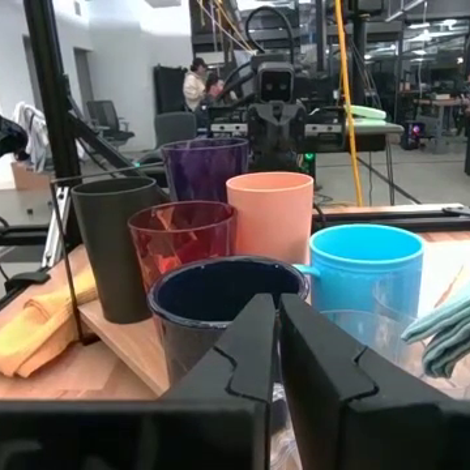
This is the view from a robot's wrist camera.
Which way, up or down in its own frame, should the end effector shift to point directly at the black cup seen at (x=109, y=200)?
It's down.
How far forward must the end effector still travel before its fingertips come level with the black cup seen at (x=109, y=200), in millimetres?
Estimated 263mm.
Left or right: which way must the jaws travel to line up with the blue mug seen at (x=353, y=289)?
From what I can see, right.
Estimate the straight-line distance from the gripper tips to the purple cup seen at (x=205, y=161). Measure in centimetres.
Around 30.9cm, I'd say.
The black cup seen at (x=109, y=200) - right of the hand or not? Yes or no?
No.
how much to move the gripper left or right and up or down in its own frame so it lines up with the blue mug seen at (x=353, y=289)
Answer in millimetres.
Go 67mm to the right and 82mm down.
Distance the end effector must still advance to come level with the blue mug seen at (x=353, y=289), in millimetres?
Roughly 171mm.
